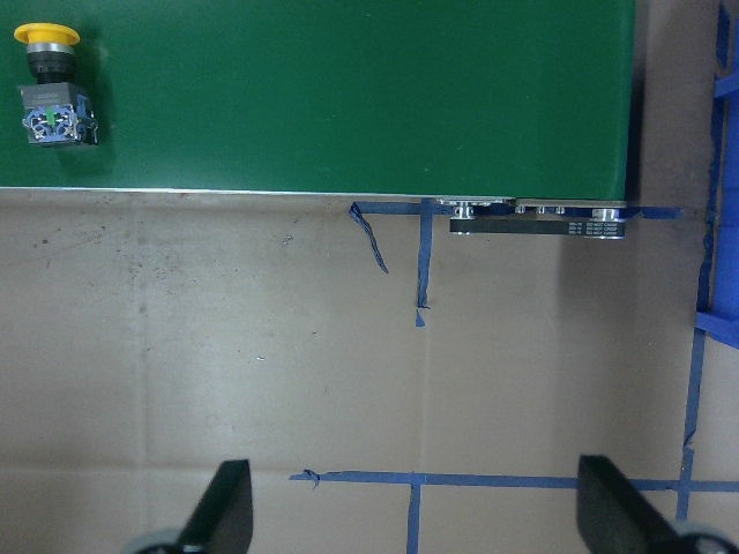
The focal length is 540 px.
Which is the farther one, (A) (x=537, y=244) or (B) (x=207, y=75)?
(A) (x=537, y=244)

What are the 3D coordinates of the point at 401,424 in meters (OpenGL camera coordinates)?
(0.026, -0.130, -0.476)

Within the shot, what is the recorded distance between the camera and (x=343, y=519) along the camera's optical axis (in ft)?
1.598

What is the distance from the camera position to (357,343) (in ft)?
1.538

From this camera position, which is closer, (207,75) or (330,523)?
(207,75)

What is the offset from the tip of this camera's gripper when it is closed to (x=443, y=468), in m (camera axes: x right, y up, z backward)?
(0.053, -0.113, -0.319)

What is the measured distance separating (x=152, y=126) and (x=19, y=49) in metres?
0.113

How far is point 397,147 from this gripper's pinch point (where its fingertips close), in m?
0.268

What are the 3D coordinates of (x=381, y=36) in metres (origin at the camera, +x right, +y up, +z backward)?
(0.007, 0.168, -0.375)

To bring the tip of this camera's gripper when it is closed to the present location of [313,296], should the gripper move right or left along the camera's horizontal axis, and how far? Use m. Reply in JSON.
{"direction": "left", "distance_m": 0.062}

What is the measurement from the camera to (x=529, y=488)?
479mm

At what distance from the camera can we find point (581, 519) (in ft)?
0.470

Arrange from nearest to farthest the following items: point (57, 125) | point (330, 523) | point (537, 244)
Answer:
point (57, 125) < point (537, 244) < point (330, 523)

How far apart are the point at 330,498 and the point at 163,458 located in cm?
15.5

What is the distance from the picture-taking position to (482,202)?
15.63 inches

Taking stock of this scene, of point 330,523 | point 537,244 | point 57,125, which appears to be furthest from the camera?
point 330,523

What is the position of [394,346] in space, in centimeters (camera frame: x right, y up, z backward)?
(2.0, -6.1, -46.8)

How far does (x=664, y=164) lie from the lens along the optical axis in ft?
1.461

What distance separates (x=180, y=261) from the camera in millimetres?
464

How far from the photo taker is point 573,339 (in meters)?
0.464

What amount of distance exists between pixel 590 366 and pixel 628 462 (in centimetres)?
9.5

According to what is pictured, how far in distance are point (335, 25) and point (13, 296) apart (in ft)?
1.184

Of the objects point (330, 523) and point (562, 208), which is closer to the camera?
point (562, 208)

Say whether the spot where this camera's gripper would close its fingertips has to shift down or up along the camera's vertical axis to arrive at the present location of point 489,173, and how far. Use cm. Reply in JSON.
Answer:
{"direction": "up", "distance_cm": 13.1}

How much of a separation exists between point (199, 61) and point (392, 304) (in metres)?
0.240

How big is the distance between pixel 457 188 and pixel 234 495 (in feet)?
0.965

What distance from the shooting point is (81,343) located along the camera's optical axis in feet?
1.555
